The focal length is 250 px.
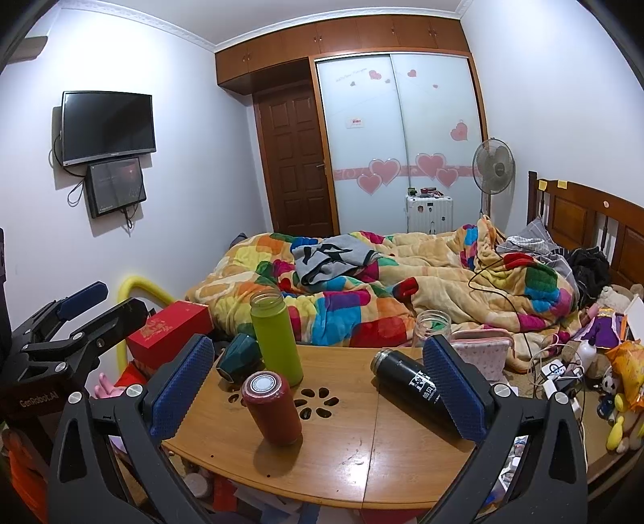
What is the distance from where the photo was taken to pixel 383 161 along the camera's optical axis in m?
2.07

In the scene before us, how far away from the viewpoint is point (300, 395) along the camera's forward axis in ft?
1.32

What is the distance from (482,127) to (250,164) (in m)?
2.61

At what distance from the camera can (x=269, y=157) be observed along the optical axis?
2858 mm

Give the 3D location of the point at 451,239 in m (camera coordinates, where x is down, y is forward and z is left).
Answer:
(-0.134, 1.065, -0.647)

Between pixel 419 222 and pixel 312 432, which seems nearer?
pixel 312 432

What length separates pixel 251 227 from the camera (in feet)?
9.24

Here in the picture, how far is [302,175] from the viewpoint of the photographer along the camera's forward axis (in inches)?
112.97

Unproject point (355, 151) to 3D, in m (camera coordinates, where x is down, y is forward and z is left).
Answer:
(-1.064, 2.096, -0.364)

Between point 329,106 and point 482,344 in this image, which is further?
point 329,106

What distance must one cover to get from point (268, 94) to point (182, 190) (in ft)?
5.94

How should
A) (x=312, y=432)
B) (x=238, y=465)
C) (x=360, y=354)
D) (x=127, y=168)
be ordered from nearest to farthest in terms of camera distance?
(x=238, y=465), (x=312, y=432), (x=360, y=354), (x=127, y=168)

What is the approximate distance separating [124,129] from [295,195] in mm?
2196

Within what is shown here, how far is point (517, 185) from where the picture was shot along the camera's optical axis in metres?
1.36

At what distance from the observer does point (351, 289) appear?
2.747ft

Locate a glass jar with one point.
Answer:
[433,329]

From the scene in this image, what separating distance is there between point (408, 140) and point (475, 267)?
1.61 m

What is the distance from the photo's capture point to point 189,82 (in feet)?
5.07
